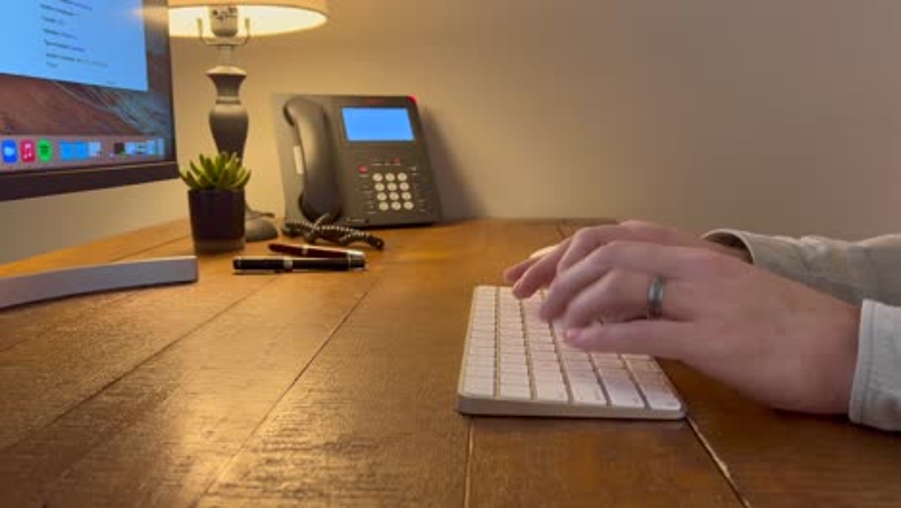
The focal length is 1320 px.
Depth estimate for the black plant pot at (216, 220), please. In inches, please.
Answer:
52.4 inches.
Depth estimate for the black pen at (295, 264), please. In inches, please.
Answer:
48.9 inches.
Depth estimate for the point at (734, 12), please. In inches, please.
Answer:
66.0 inches.
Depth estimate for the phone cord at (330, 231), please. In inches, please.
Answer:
55.6 inches.
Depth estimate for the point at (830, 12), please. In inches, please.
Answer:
65.7 inches.
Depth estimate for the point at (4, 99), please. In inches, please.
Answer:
41.0 inches.
